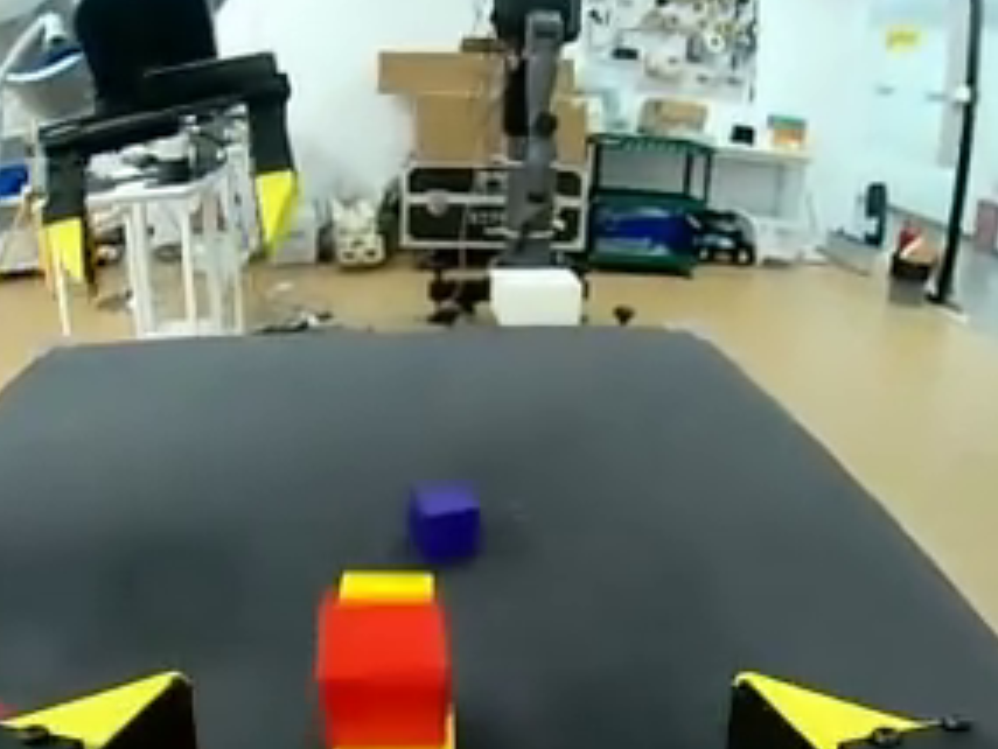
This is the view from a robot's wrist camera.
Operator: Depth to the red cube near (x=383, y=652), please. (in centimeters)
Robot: I'd say 16.7 centimeters.
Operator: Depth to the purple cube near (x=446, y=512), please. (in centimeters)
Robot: I'd say 38.5 centimeters.
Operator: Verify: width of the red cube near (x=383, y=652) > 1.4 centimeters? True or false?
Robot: true
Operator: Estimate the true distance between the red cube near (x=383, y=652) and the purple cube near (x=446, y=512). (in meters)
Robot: About 0.218 meters, straight-line.
